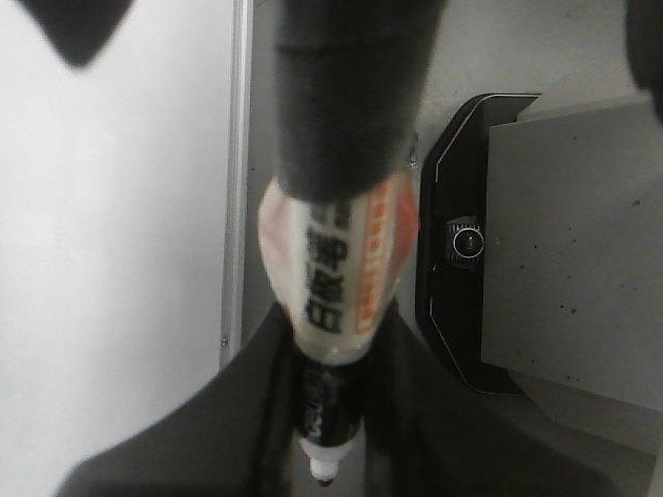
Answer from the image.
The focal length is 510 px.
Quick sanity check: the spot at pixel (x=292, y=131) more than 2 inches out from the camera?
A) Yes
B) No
A
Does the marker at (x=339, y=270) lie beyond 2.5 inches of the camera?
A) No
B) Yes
B
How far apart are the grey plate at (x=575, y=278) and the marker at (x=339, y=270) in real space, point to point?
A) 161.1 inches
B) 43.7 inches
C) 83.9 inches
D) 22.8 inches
D
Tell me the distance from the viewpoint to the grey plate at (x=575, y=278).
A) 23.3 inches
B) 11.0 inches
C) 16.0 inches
A
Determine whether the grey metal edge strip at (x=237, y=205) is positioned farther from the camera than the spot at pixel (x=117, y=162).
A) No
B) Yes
B
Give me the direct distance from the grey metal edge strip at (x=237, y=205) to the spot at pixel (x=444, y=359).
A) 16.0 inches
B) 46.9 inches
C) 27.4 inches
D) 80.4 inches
C
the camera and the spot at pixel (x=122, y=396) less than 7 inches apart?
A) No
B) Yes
A
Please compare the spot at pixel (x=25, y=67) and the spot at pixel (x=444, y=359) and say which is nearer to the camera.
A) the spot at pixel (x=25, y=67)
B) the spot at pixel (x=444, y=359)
A
